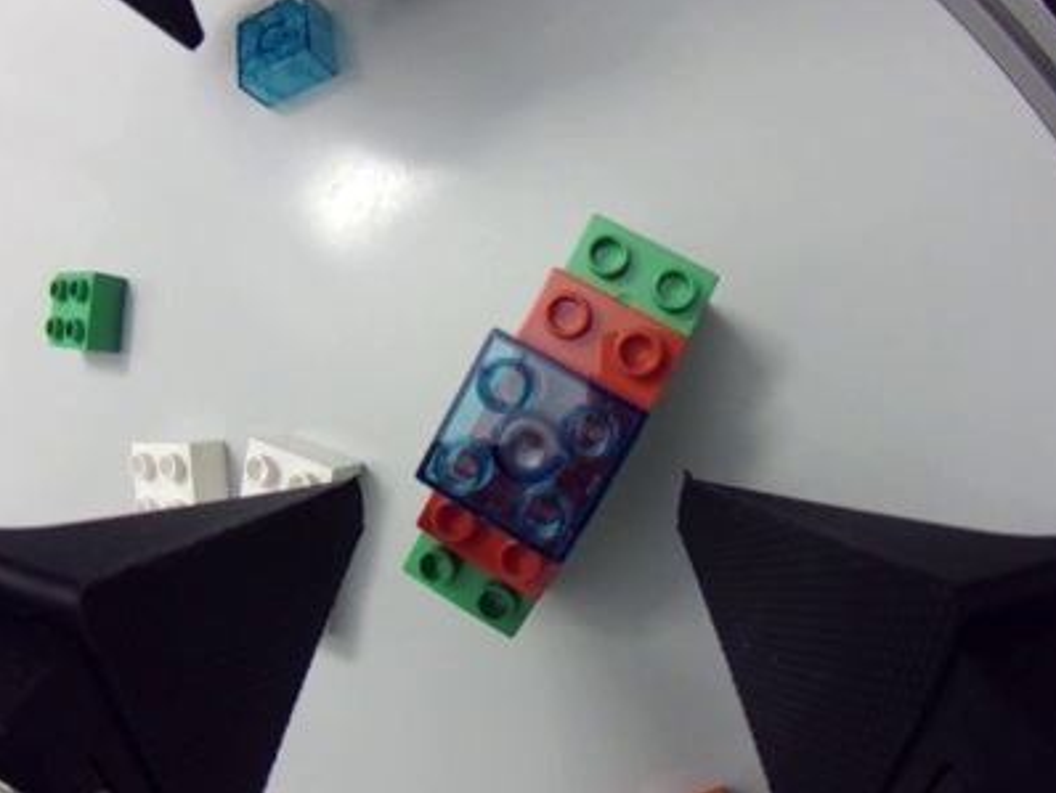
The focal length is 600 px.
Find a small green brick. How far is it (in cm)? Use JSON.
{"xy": [86, 293], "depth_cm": 19.2}
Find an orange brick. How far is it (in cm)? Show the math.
Position in the image: (587, 330)
Edges: (534, 302), (670, 375)
Span in pixels = √((670 - 534)² + (375 - 302)²) = 154 px
Actual span ≈ 3.0 cm
Distance from the camera = focal length × actual span / span in pixels = 600 × 3.0 / 154 = 11.7 cm
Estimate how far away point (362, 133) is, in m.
0.189
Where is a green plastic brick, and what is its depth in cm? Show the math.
Position in the image: (616, 261)
Edges: (578, 242), (704, 305)
Span in pixels = √((704 - 578)² + (305 - 242)²) = 141 px
Actual span ≈ 3.0 cm
Distance from the camera = focal length × actual span / span in pixels = 600 × 3.0 / 141 = 12.8 cm
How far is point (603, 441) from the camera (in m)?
0.099
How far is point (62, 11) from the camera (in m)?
0.254
